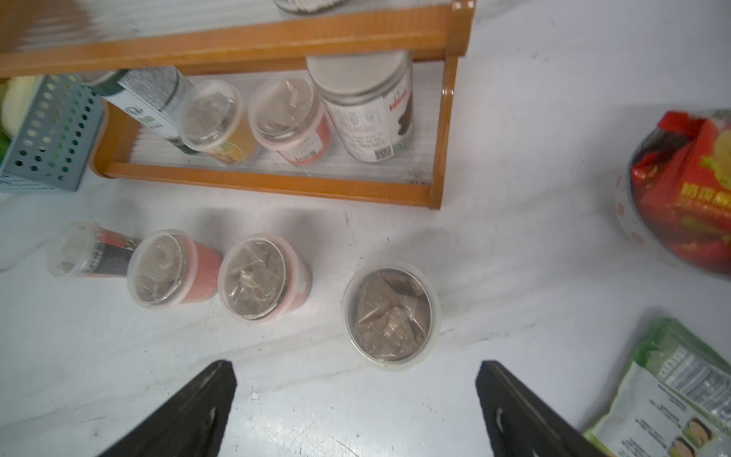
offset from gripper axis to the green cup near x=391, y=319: Right by 1.1 inches, down by 2.2 inches.
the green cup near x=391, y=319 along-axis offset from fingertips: 3.3 inches.
